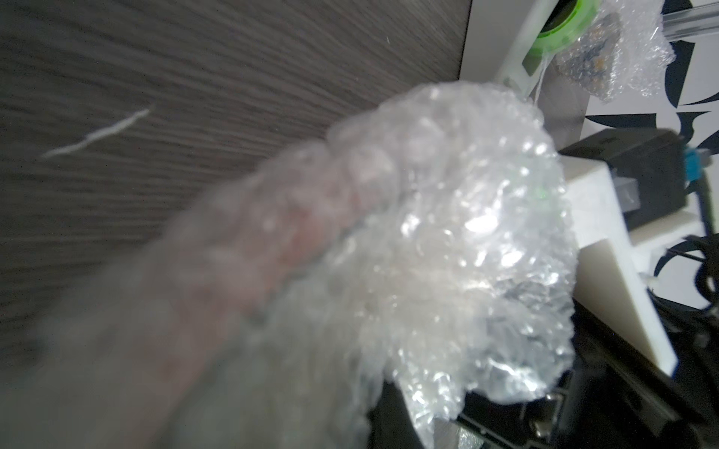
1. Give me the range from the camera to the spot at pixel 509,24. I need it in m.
Roughly 0.15 meters.
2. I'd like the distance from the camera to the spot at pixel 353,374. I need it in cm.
Depth: 7 centimeters.
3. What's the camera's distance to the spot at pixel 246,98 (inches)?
It's about 3 inches away.
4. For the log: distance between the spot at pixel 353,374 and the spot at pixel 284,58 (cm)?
Straight line: 10 centimeters.
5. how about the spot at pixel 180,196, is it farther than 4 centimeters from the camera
yes
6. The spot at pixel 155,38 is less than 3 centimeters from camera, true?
no
